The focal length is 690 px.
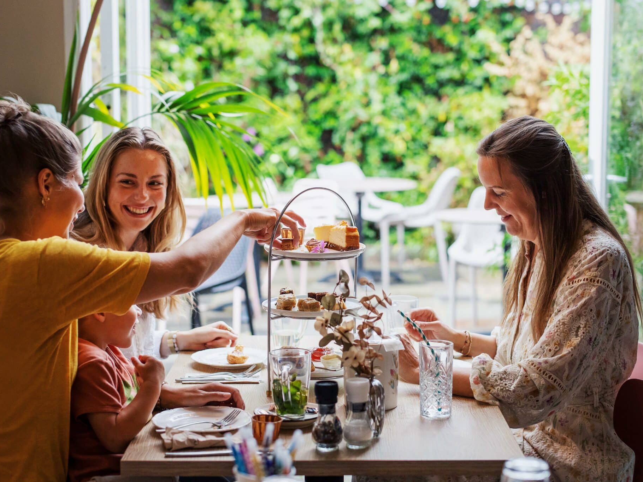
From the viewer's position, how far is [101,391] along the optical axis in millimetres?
1472

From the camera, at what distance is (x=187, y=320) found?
17.8 feet

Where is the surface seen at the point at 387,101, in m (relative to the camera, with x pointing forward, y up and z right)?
(7.47, 1.51, 0.71)

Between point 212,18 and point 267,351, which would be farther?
point 212,18

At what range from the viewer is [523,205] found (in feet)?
6.01

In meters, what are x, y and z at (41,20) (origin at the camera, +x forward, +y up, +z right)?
(2.74, 0.88, -1.12)

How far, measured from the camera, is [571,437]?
1677mm

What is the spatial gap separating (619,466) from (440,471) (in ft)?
1.90

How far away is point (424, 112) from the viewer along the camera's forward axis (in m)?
7.45

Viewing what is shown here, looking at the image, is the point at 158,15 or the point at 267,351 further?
the point at 158,15

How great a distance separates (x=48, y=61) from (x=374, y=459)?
2.18m

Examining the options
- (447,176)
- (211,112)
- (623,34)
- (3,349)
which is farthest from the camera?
(447,176)

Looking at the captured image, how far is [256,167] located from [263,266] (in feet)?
14.4

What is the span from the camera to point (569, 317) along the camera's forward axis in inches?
63.2

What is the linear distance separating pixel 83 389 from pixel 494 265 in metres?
4.48

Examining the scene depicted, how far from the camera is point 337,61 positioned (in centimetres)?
741

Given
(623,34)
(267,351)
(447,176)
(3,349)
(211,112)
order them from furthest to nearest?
1. (447,176)
2. (623,34)
3. (211,112)
4. (267,351)
5. (3,349)

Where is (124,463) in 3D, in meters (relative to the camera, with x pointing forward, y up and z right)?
(1.33, -0.43, -0.38)

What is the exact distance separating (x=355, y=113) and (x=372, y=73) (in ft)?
1.53

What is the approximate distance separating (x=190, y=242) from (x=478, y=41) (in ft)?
21.4

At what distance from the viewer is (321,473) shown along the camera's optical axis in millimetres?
1323

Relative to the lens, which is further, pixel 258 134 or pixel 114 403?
pixel 258 134

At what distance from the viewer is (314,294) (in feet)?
5.98
